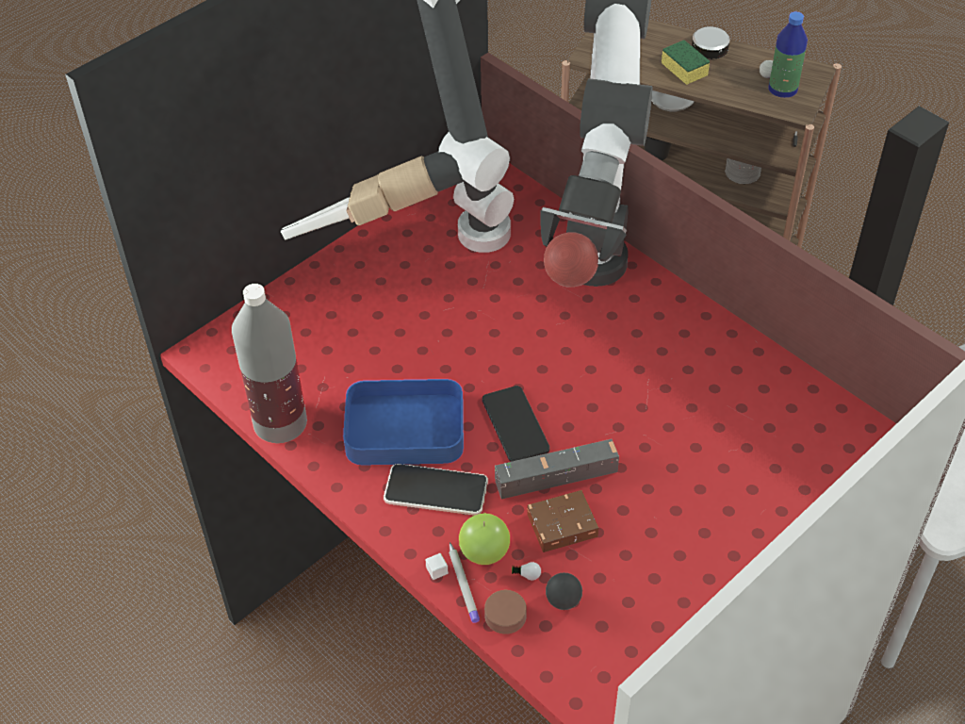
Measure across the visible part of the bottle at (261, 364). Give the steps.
Actual span ≈ 8.5 cm
Opposite edges: (240, 368), (296, 358)
Apparent span = sqrt((296 - 240)^2 + (368 - 358)^2) = 57 px
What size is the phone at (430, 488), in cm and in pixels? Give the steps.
Actual span ≈ 15.4 cm
Opposite edges: (387, 483), (484, 495)
Apparent span = sqrt((484 - 387)^2 + (495 - 483)^2) = 98 px
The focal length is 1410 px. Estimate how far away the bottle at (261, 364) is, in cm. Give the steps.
Distance from the camera = focal length * actual span / apparent span = 1410 * 8.5 / 57 = 210.3 cm
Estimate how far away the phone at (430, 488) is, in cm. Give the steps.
Distance from the camera = focal length * actual span / apparent span = 1410 * 15.4 / 98 = 221.6 cm
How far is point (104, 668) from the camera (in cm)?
301.7
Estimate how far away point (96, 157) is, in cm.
205.3
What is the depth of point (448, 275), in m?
2.509
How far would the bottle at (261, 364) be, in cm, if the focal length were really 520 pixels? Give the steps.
Distance from the camera = focal length * actual span / apparent span = 520 * 8.5 / 57 = 77.5 cm
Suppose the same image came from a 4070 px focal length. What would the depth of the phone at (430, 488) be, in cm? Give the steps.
Distance from the camera = focal length * actual span / apparent span = 4070 * 15.4 / 98 = 639.6 cm
